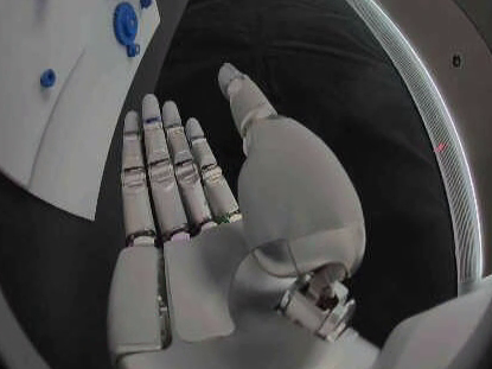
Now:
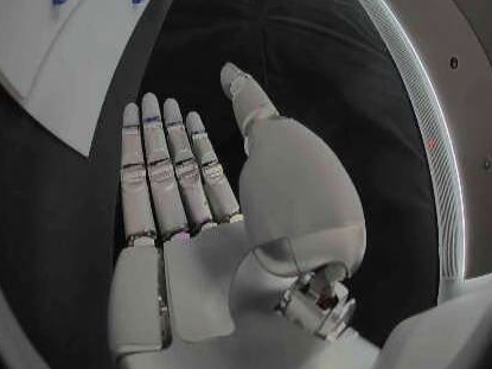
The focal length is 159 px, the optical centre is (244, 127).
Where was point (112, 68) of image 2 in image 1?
[112, 126]
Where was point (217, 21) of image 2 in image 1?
[217, 53]
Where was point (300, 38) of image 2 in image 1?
[301, 60]
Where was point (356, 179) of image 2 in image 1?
[367, 197]
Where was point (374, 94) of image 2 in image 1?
[379, 105]
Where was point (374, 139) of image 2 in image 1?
[382, 152]
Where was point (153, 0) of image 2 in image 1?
[150, 46]
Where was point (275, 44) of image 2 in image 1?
[276, 70]
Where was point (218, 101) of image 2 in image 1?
[223, 135]
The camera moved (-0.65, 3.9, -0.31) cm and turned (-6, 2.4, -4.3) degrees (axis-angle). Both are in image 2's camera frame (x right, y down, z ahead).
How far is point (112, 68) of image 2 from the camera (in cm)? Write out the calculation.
In image 1: (112, 126)
Lens distortion: too large to triangulate
Depth by eye: about 20.0 cm
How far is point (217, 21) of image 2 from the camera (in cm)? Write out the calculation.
In image 1: (217, 53)
Lens distortion: too large to triangulate
Depth by eye: about 82.5 cm
